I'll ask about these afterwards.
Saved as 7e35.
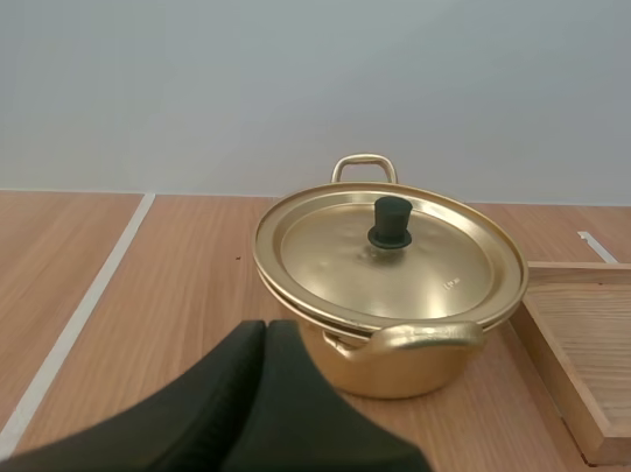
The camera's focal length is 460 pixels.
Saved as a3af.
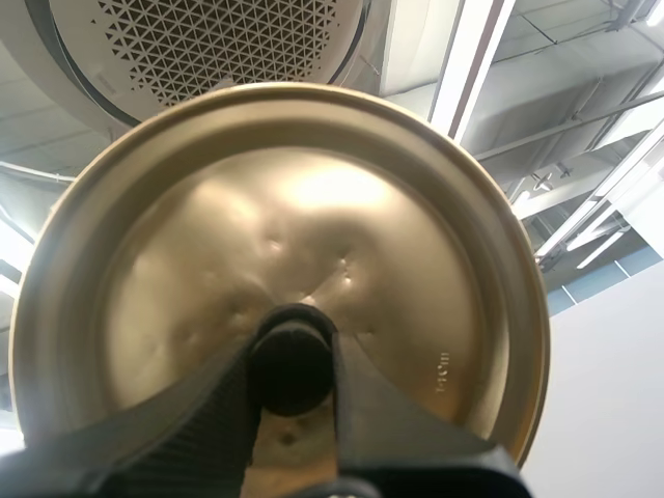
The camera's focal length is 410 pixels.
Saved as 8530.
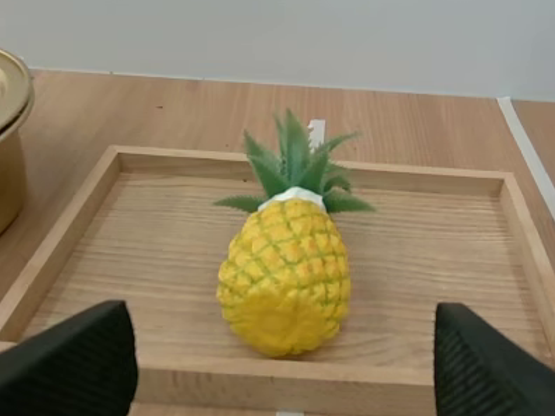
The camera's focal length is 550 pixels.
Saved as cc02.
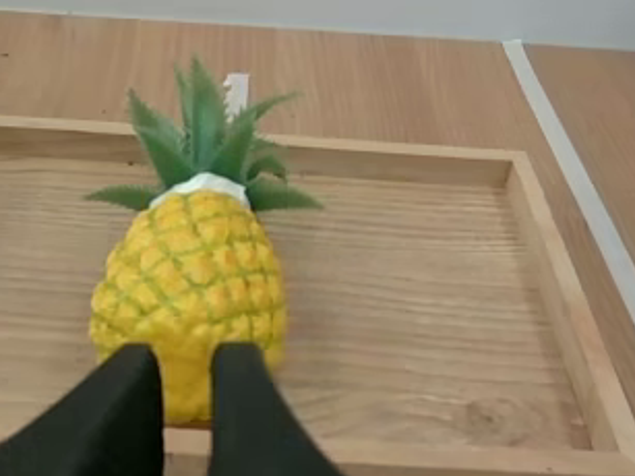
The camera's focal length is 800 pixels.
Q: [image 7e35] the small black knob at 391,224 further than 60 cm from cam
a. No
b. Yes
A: a.
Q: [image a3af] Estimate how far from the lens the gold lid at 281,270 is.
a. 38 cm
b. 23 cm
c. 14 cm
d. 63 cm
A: c.
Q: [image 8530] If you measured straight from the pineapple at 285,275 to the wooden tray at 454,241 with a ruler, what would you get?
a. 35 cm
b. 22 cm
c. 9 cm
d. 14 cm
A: d.
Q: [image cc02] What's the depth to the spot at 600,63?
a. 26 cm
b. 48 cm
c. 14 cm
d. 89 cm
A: b.
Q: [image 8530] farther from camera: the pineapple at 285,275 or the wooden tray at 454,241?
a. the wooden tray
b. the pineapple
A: a.
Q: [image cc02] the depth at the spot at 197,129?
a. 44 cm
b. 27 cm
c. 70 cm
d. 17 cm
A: b.
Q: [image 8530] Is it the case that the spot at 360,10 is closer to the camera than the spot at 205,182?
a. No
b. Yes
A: a.
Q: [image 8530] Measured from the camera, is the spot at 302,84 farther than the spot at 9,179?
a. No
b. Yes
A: b.
